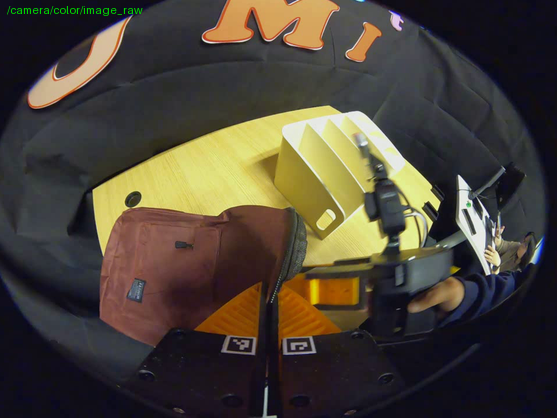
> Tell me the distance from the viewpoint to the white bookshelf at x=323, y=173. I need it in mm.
464
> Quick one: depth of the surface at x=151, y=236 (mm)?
295
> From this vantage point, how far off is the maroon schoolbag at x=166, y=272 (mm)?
273
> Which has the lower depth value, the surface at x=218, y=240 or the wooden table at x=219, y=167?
surface at x=218, y=240
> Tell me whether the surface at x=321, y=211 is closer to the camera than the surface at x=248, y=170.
yes
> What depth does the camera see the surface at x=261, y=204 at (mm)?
484
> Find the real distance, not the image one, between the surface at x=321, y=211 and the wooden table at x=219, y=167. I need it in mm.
332
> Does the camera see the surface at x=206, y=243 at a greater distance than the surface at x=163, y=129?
no
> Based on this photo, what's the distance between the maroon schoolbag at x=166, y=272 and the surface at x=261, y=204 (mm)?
299
